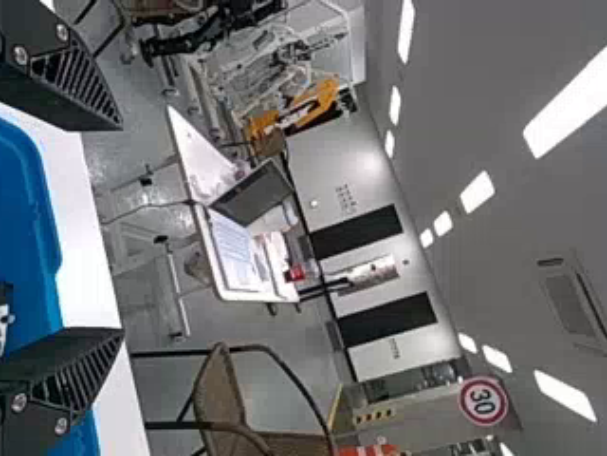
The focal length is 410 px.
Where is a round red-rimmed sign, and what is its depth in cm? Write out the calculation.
Position in the image: (482, 396)
Edges: (483, 377), (483, 426)
Apparent size = 426 - 377 = 49 px
Physical size ≈ 48.2 cm
Depth = focal length · physical size / apparent size = 410 · 48.2 / 49 = 403.3 cm
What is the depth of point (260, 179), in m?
1.252
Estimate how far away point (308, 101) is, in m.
6.208
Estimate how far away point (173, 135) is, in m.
1.178
